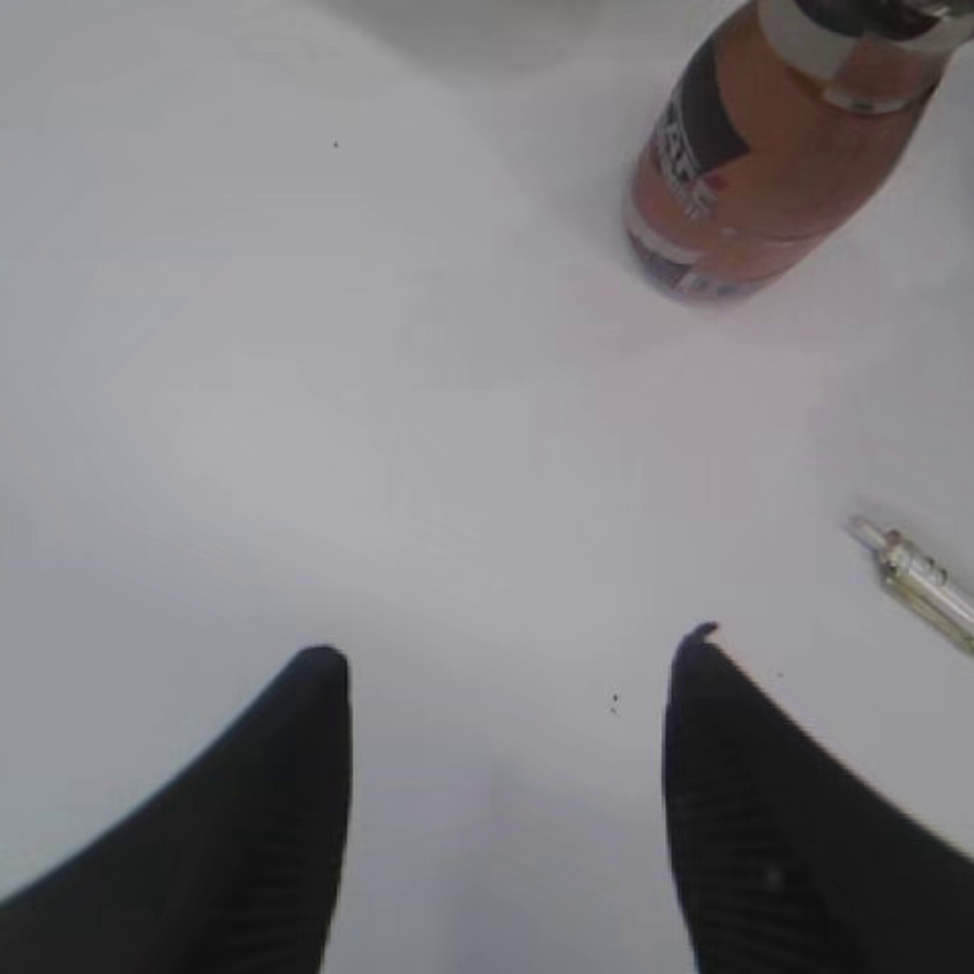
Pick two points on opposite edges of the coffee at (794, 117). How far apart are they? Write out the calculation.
Physical size ≈ 5.4 cm
Edge pixels: (699, 49), (885, 181)
Size in pixels = √((885 - 699)² + (181 - 49)²) = 228 px
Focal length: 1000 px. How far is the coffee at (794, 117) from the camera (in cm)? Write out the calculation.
Depth = focal length × physical size / size in pixels = 1000 × 5.4 / 228 = 23.7 cm
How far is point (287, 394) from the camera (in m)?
0.297
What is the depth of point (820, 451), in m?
0.311
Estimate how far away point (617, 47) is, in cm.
32.6
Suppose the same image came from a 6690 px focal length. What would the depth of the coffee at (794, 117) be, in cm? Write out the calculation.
Depth = focal length × physical size / size in pixels = 6690 × 5.4 / 228 = 158.4 cm
